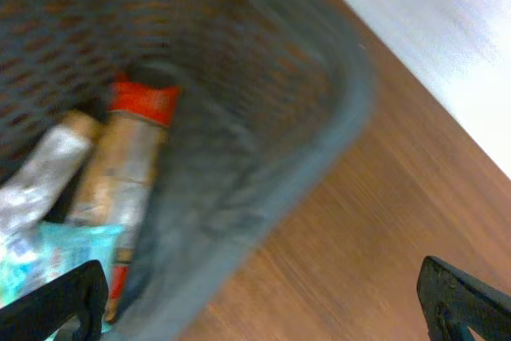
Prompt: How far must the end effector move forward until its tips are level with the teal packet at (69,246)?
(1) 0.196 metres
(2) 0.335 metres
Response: 1

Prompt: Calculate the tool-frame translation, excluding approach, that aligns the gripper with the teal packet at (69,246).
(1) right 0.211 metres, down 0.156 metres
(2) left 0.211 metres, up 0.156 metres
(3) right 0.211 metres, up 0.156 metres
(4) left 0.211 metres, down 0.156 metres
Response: 4

